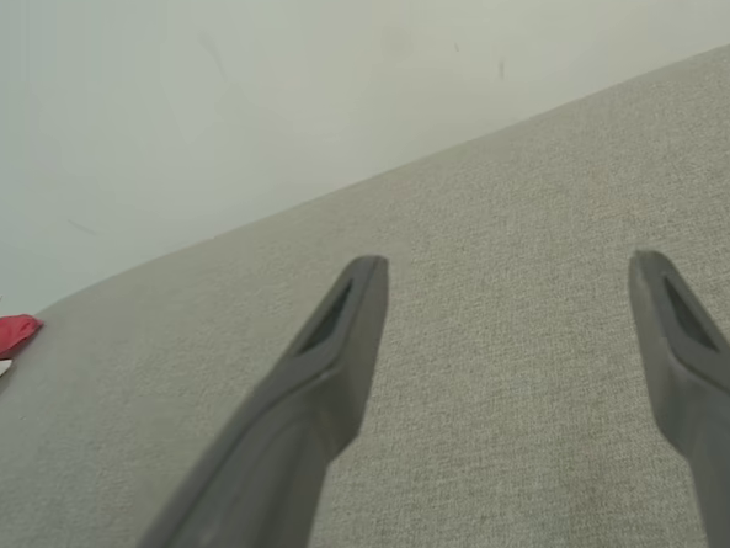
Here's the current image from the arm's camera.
(1) camera distance: the surface at x=80, y=168 less than the surface at x=510, y=507?
Solution: no
(2) Which is nearest the camera out of the surface at x=36, y=421 and the surface at x=277, y=536?
Solution: the surface at x=277, y=536
(3) Estimate the distance between the camera and the surface at x=282, y=266. Don't use digits.
Solution: forty-three centimetres
(4) what is distance of the surface at x=273, y=423 to the camera
Don't use digits.
Solution: eight centimetres
(5) How far off is the surface at x=350, y=472 from whoever took this picture? Don't use digits.
Solution: twenty-five centimetres
(6) What's the length of the vector from the surface at x=80, y=168 to the surface at x=277, y=536? Don't use digits.
Solution: eighty-three centimetres
